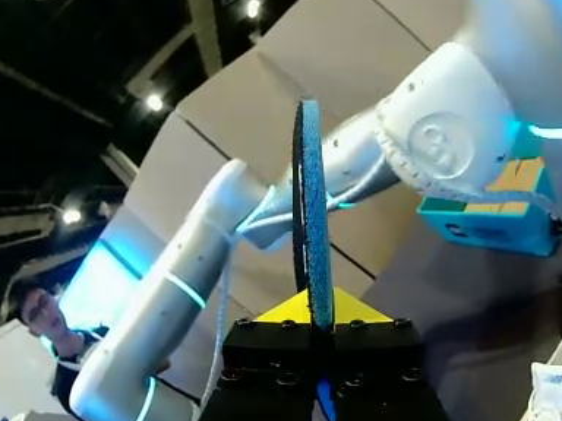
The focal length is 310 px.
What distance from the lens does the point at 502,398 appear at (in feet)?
1.138

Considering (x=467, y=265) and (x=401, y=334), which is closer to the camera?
(x=401, y=334)

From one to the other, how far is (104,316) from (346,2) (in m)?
2.640

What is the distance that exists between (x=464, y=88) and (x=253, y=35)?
18.681 ft

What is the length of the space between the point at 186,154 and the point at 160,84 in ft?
14.349

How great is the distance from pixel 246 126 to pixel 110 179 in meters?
5.195

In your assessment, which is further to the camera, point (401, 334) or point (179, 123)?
point (179, 123)

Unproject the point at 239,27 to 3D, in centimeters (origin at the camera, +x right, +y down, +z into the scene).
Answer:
(-86.4, -329.4, 487.9)

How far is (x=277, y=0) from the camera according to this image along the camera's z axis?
4.533 m

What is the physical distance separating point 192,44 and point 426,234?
5.389m

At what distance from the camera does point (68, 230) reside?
5.420m

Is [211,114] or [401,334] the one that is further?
[211,114]

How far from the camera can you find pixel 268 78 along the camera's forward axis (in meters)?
1.848

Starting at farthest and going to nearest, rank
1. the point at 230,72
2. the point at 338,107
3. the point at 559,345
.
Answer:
the point at 338,107
the point at 230,72
the point at 559,345

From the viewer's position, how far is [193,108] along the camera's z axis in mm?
1636

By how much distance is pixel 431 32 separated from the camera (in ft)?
5.394

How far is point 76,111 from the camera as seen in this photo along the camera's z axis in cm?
432.3

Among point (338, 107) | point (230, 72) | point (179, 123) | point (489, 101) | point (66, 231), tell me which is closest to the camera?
point (489, 101)

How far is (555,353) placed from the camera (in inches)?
9.79

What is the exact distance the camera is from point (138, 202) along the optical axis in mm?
1901

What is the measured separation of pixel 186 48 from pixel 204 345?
4921 millimetres

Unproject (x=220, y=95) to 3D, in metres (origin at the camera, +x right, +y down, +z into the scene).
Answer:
(-0.373, -0.665, 1.711)

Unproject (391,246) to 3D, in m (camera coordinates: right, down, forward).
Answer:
(0.699, 0.240, 1.879)
